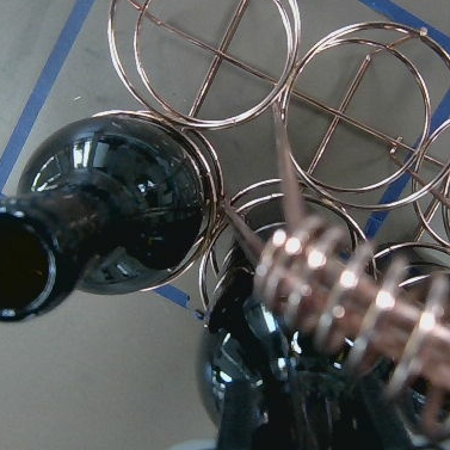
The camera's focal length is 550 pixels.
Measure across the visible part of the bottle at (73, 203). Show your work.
Actual span ≈ 6.4 cm
Edges: (56, 131), (95, 291)
Span in pixels = √((95 - 56)² + (291 - 131)²) = 165 px
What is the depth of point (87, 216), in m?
0.152
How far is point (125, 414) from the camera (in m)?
0.410
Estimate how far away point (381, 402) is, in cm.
14.2
